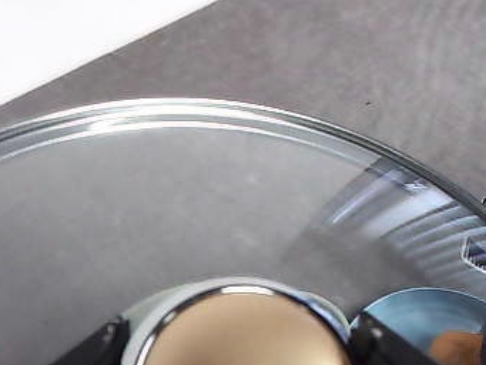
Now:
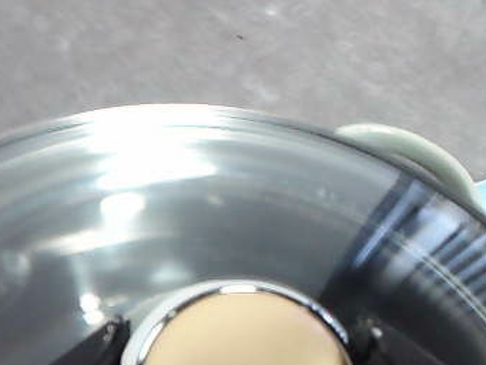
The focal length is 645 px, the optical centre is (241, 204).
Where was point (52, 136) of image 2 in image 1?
hidden
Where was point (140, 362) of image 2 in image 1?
moved
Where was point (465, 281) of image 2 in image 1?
out of view
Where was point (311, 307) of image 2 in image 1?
moved
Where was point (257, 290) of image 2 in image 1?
moved
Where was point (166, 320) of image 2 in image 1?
moved
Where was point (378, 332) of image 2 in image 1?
on the gripper
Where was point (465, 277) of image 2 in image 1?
out of view
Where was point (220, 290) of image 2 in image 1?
moved
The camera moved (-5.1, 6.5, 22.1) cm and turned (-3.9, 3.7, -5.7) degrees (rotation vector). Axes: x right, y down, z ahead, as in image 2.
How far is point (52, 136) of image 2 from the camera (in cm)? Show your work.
In image 1: hidden, so can't triangulate
Estimated depth: about 19.5 cm
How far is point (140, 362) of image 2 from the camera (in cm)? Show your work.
In image 1: it moved, so can't triangulate
Estimated depth: about 10.7 cm
